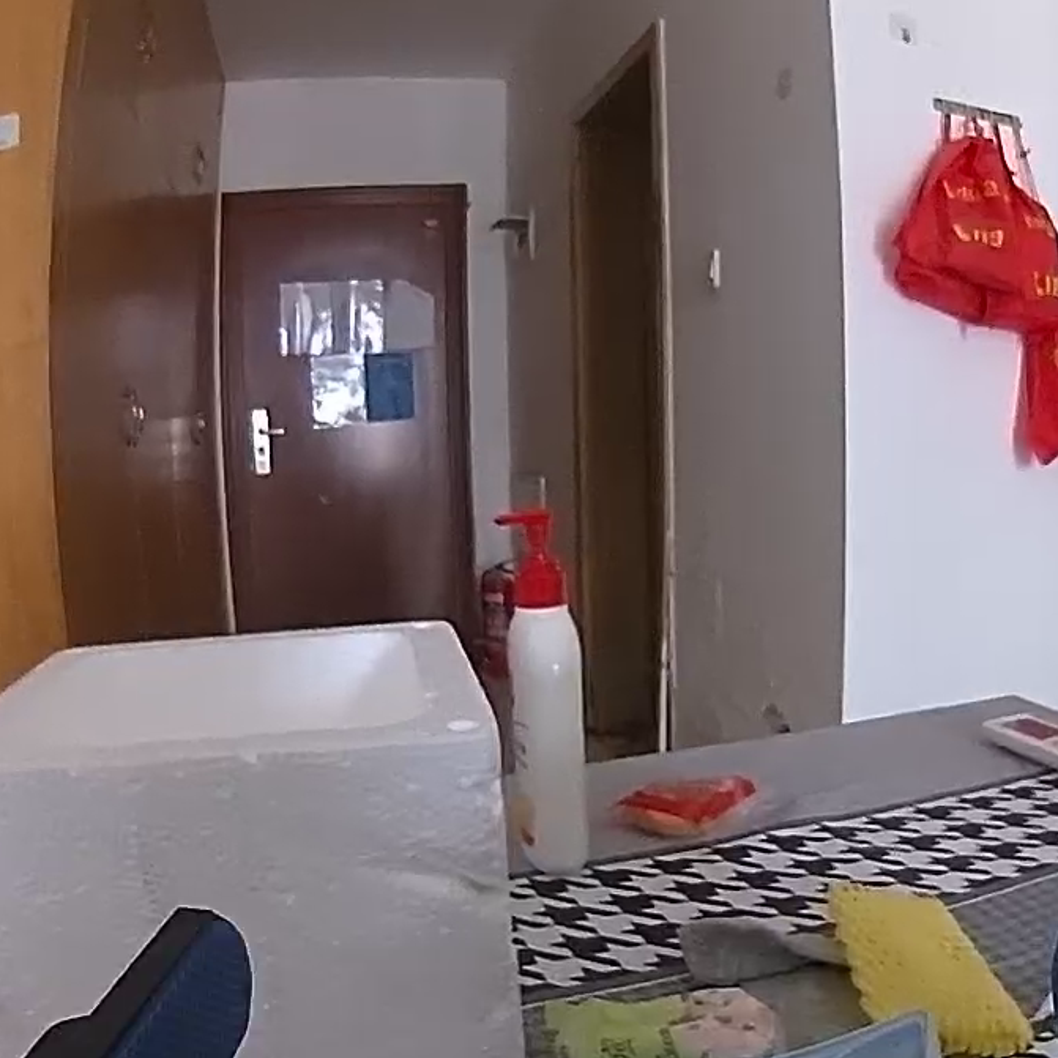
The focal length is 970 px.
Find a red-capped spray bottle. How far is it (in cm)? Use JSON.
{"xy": [549, 718], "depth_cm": 51.3}
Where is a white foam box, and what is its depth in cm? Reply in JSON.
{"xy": [312, 782], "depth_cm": 24.9}
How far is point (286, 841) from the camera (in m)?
0.250
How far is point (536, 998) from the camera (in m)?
0.408
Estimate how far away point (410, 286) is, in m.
3.755
